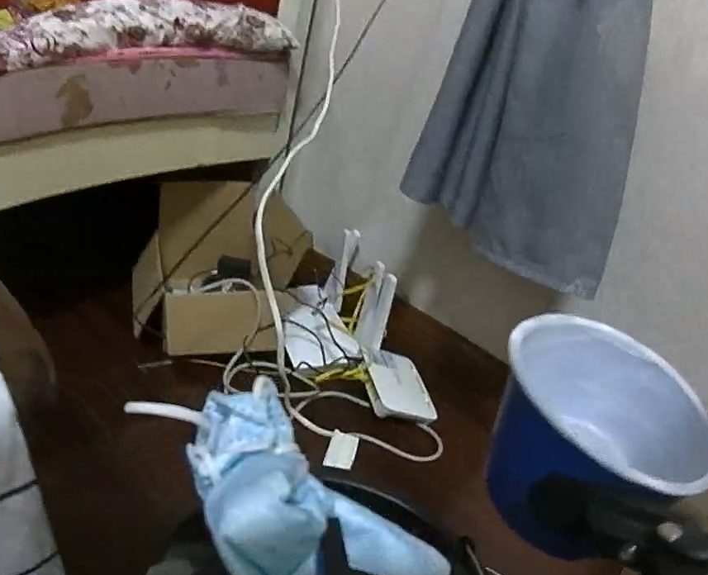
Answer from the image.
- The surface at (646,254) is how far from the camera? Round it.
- 0.66 m.
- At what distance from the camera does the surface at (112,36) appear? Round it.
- 0.64 m.
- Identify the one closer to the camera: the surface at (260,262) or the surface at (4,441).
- The surface at (4,441).
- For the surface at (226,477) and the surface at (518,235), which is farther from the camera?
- The surface at (518,235).
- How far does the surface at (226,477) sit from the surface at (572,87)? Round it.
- 0.57 m.
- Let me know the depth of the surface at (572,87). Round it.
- 0.52 m.
